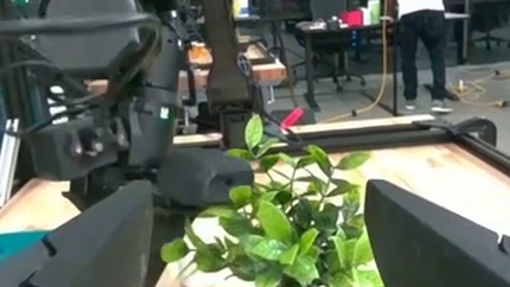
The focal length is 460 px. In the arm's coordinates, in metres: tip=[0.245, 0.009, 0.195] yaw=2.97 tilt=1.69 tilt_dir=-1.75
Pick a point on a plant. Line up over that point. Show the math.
Plant: pixel (291, 248)
Going straight down, the gripper lands: below the picture
Offset right in the picture: about 0.019 m
Offset up in the picture: about 0.170 m
Picture right, in the arm's axes = (cos(yaw), sin(yaw)) = (cos(2.97), sin(2.97)) = (-0.985, 0.171)
Picture up, in the arm's axes = (-sin(yaw), cos(yaw)) = (-0.171, -0.985)
Move = offset right * picture right + offset up * picture up = 0.019 * (-0.985, 0.171) + 0.170 * (-0.171, -0.985) = (-0.048, -0.164) m
Goal = tip + move = (0.245, 0.009) + (-0.048, -0.164) = (0.197, -0.155) m
Distance to move = sqrt((-0.048)^2 + (-0.164)^2) = 0.171 m
Lined up to begin with (within 0.02 m)? 0.171 >= 0.02, so no
